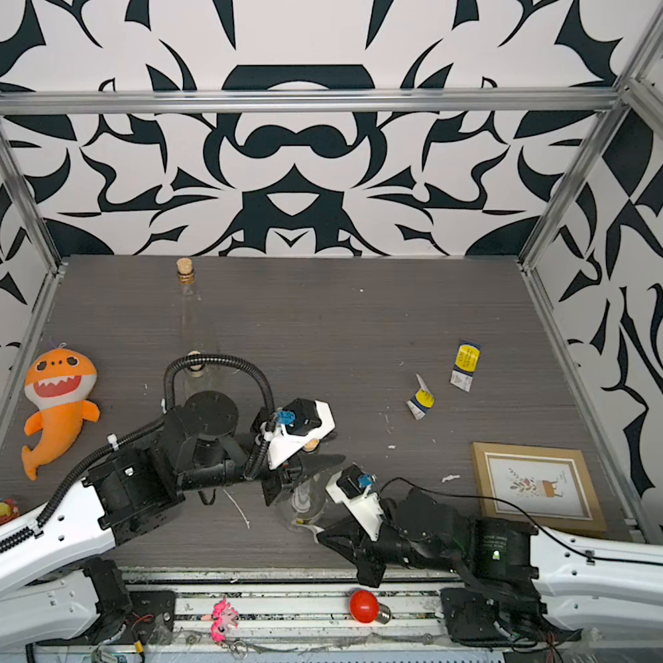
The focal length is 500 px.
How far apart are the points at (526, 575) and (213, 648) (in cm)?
44.7
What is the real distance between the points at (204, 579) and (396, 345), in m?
0.58
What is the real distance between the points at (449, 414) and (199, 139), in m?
0.74
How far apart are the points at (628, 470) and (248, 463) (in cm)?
80.9
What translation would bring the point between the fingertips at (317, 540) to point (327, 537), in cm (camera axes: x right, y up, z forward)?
1.1, 1.2, -1.9
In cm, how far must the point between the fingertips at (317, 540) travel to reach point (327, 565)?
9.7
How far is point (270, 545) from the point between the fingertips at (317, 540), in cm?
12.0
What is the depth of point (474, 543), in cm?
62.3
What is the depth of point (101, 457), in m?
0.53
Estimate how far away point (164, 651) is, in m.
0.72
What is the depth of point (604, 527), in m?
0.82
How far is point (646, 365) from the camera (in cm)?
89.9
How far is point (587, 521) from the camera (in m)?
0.84
